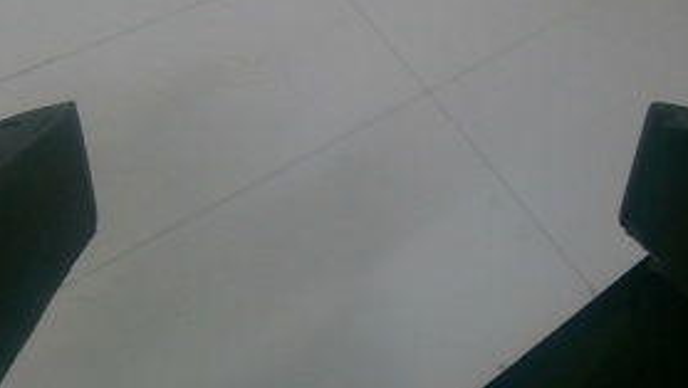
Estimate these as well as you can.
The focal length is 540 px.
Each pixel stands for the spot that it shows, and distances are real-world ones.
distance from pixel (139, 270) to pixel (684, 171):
16.8 cm
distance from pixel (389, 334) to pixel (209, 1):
16.9 cm
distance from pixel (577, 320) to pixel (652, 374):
3.1 cm
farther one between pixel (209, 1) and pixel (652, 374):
pixel (209, 1)
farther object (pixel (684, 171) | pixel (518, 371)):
pixel (518, 371)
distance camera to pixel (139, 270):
18.9 cm
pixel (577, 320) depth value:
20.8 cm
